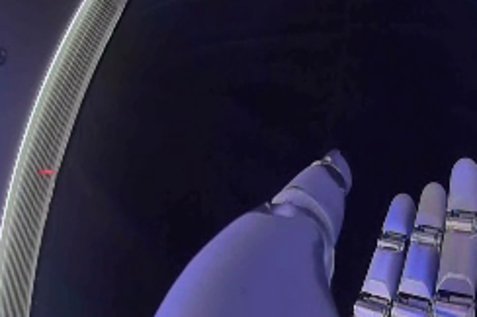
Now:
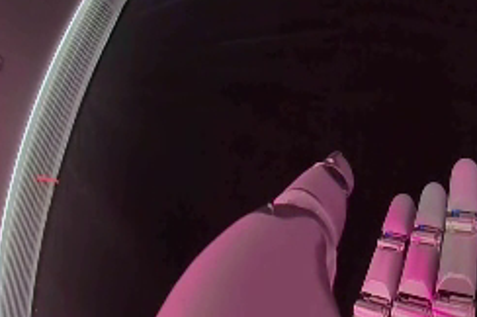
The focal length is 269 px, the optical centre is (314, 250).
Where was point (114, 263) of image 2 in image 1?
[114, 257]
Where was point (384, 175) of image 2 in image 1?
[381, 175]
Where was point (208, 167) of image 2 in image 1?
[209, 164]
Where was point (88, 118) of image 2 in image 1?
[90, 113]
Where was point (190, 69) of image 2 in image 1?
[192, 67]
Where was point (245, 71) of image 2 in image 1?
[247, 71]
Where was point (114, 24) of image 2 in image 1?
[116, 20]
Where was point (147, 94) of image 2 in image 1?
[149, 91]
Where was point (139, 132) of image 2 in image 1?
[141, 128]
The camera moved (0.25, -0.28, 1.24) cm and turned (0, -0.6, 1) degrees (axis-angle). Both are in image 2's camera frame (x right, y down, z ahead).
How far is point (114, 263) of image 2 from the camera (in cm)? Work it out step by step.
Same point in image 1: (114, 257)
Lens distortion: too large to triangulate
Depth by eye ≈ 69.4 cm
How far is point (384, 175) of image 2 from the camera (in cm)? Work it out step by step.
Same point in image 1: (381, 175)
Lens distortion: too large to triangulate
Depth by eye ≈ 55.5 cm
